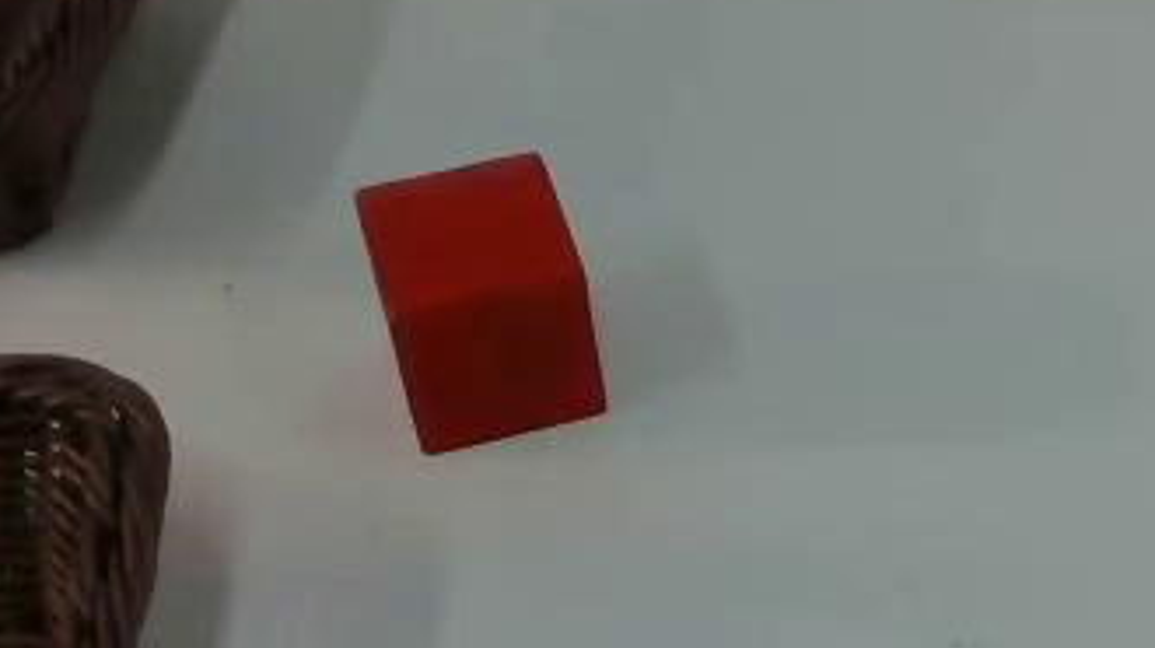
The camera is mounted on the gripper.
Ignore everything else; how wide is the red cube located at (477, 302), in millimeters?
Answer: roughly 48 mm
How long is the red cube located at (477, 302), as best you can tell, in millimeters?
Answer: roughly 68 mm
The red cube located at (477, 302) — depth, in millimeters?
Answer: roughly 511 mm
